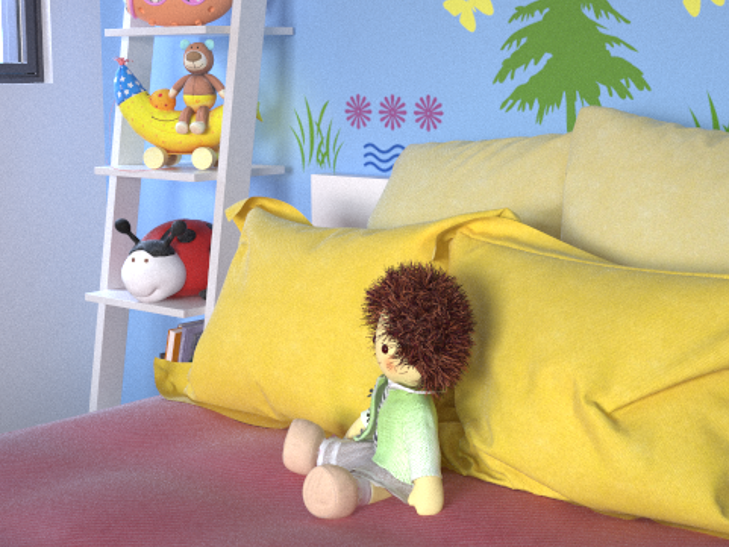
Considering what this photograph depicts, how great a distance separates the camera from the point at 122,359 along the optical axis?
3.12 meters

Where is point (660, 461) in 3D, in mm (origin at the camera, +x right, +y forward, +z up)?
(360, 1639, -228)

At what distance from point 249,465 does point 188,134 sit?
114cm

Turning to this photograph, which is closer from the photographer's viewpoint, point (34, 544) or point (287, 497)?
point (34, 544)

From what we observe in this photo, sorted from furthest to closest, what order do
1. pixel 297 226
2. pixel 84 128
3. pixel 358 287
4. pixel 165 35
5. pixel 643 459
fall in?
1. pixel 84 128
2. pixel 165 35
3. pixel 297 226
4. pixel 358 287
5. pixel 643 459

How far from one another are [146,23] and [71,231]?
0.63 meters

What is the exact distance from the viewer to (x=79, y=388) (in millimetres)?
3489

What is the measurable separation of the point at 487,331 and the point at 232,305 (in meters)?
0.53

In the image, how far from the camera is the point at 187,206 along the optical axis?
328 centimetres

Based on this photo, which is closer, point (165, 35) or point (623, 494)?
point (623, 494)

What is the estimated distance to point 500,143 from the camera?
2.36 metres

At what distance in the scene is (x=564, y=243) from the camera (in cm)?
196

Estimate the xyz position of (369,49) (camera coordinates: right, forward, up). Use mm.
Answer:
(10, 2827, 475)

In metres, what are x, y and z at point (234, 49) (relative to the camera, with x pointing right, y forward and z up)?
(-0.27, 2.81, 0.47)

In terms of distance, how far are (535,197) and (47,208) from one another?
5.11 feet

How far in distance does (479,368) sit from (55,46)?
1860 mm

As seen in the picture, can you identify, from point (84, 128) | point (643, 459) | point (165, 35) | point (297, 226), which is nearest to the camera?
point (643, 459)

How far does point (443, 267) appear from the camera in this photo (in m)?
2.04

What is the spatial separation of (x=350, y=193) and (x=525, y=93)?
1.45 feet

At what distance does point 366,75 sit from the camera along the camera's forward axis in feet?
9.33

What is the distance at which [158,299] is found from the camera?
113 inches

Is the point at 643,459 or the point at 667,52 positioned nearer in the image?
the point at 643,459

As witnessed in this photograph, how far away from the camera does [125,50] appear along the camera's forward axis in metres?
3.05
